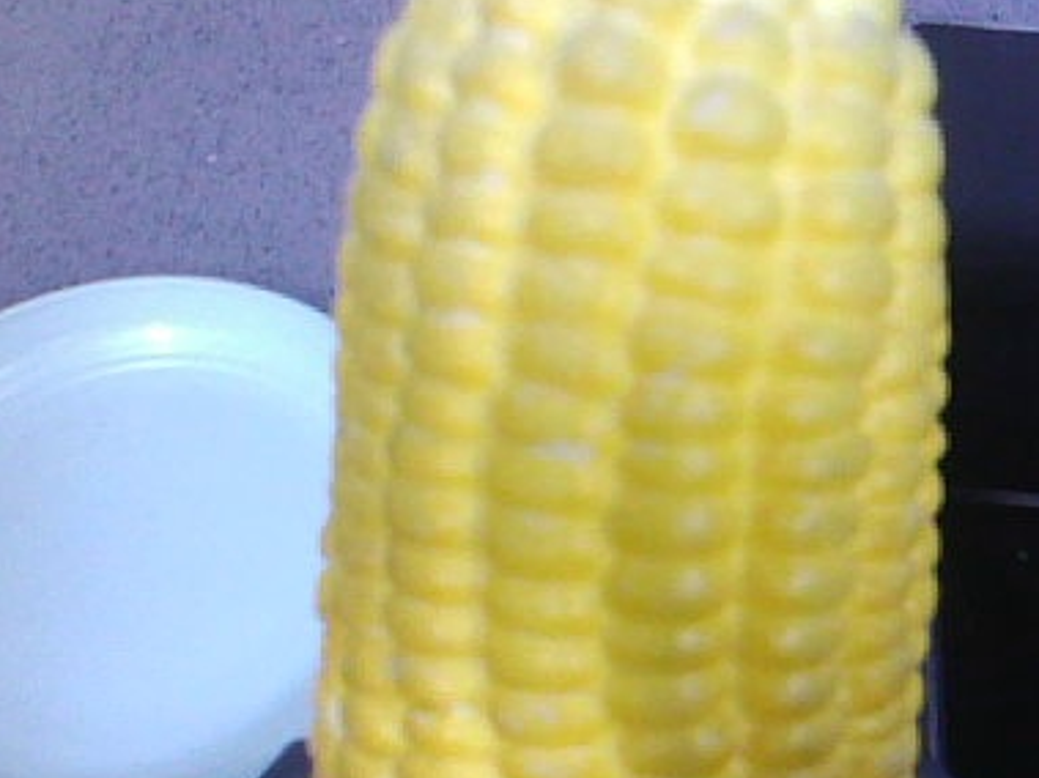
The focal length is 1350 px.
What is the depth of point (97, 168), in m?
0.540
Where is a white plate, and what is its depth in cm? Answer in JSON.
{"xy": [53, 568], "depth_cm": 43.7}
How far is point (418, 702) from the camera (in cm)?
9.2
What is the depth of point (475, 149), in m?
0.086
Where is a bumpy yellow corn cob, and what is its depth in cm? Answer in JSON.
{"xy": [626, 595], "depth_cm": 8.8}
